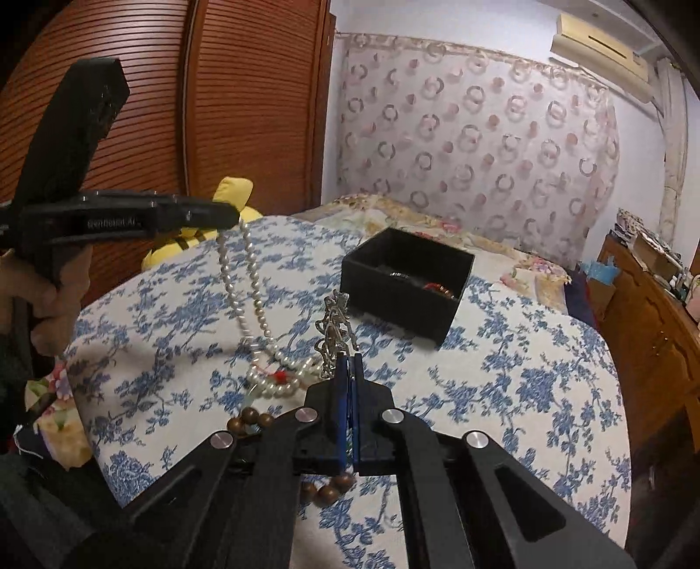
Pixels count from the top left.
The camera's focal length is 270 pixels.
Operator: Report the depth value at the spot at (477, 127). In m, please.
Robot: 1.534 metres.
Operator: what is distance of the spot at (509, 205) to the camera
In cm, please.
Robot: 170.6 centimetres.
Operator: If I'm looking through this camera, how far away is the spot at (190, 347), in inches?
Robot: 9.2 inches.
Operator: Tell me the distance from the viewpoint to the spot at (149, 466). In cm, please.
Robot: 12.8 centimetres.
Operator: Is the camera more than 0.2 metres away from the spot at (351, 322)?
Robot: Yes.
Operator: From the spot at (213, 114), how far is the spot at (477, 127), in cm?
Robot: 176.2 centimetres.
